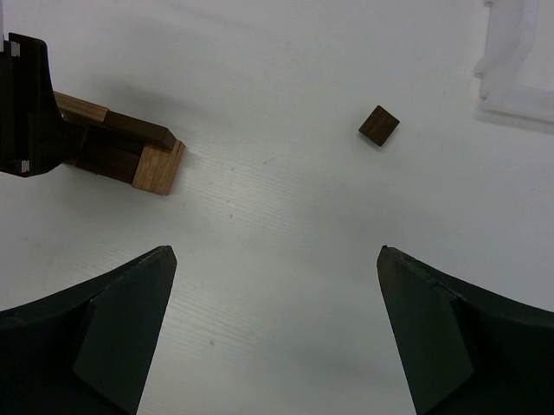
Q: How far away from the viewer does pixel (274, 73) sit?
A: ~38.0 cm
Q: How far does the loose dark block seen at (380, 126) lie from the point of view of this shot?
A: ~35.6 cm
Q: Is pixel (544, 194) nearer than 60 cm to the camera or not?
A: Yes
Q: What's the depth to pixel (492, 174)?
A: ~36.7 cm
Q: Distance of pixel (336, 401) from camera < 44 cm?
A: Yes
Q: Looking at this photo, what's the depth of pixel (460, 101)?
A: ~37.7 cm
Q: Is the separation between pixel (245, 334) and the camera under 50 cm?
A: Yes
